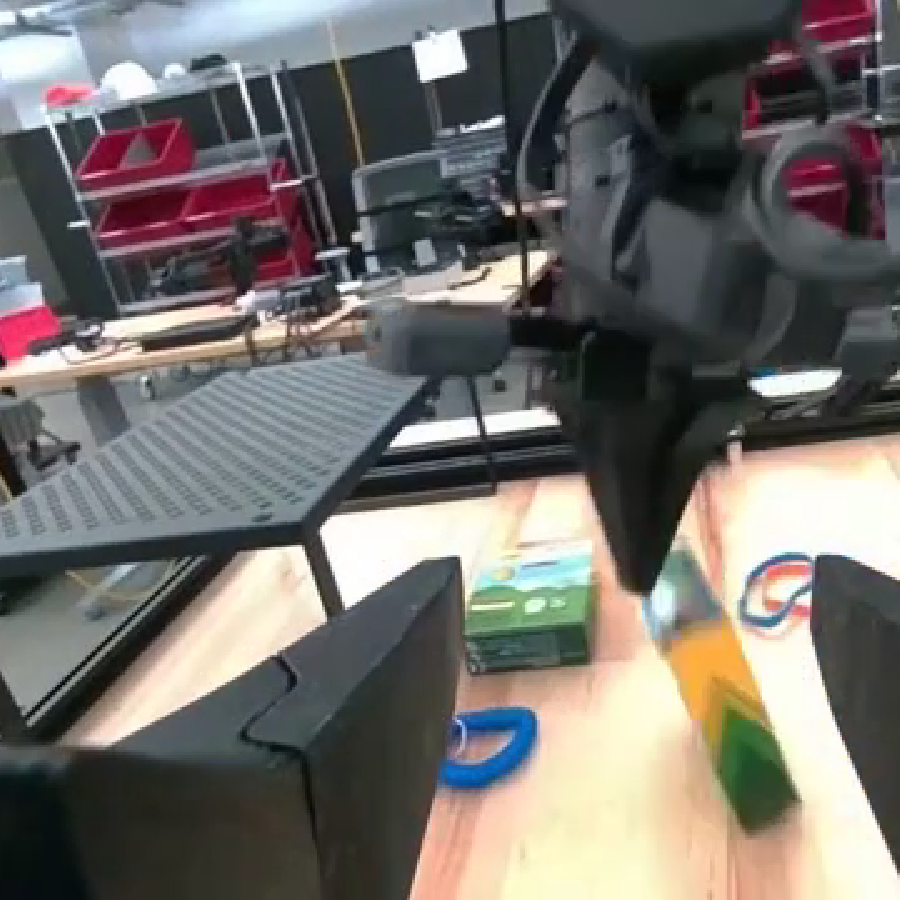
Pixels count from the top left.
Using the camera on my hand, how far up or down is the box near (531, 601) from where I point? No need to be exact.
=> 18 cm down
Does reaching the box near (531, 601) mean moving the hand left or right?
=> left
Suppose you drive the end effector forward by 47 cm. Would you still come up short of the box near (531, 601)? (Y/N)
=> N
